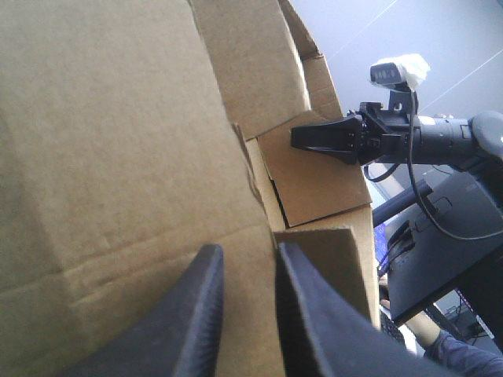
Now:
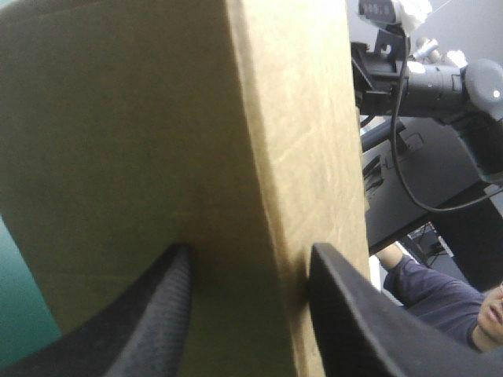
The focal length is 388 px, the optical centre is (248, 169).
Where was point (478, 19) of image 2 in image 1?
[491, 102]
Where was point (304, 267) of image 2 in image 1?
moved
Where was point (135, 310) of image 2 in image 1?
on the gripper
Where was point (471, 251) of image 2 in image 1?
out of view
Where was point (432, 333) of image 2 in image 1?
on the gripper
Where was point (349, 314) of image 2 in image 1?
on the gripper
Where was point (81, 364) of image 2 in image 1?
on the gripper
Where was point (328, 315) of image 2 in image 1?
on the gripper
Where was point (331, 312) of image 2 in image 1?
on the gripper
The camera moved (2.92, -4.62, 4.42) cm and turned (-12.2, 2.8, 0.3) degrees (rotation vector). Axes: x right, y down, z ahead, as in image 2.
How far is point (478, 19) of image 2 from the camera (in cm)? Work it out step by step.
Same point in image 1: (491, 102)
Lens distortion: small
Corrected for the turn = (491, 102) rotated by (12.2, -2.8, -0.3) degrees = (479, 14)
Parallax in y = 14 - 19 = -5 px, too small to triangulate
Depth ≈ 245.5 cm
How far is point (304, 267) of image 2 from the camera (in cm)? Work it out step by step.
Same point in image 1: it moved, so can't triangulate
Depth ≈ 12.1 cm
